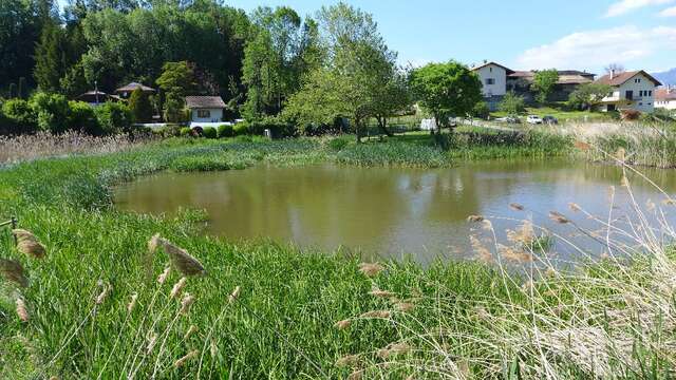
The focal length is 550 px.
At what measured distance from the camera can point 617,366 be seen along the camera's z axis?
2191mm

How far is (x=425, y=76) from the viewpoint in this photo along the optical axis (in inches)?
1090

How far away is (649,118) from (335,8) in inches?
1006

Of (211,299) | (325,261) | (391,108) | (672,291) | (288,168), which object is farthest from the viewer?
(391,108)

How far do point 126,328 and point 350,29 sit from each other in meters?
27.3

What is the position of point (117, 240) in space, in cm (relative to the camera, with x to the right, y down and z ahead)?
(-267, 61, 664)

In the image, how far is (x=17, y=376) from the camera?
9.27 ft

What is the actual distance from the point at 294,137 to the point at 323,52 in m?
6.44

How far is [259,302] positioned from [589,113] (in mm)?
59206

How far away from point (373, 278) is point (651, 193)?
1213 centimetres

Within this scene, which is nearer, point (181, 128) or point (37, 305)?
point (37, 305)

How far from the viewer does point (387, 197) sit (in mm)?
14453

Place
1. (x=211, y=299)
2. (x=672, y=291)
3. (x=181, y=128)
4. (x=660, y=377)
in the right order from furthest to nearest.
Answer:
(x=181, y=128) > (x=211, y=299) > (x=672, y=291) > (x=660, y=377)

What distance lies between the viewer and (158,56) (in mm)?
60312

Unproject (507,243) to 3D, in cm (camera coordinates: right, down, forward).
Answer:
(271, 85, 874)

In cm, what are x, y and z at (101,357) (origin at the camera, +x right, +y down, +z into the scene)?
(-129, 92, 299)

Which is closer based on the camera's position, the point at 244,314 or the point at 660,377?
the point at 660,377

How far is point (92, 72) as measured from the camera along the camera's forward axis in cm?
5484

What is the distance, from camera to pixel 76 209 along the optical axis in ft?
33.9

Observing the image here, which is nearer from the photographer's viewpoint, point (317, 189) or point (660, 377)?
point (660, 377)

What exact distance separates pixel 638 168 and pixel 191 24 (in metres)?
53.9

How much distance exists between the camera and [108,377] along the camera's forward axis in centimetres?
260

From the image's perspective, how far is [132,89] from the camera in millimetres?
50938
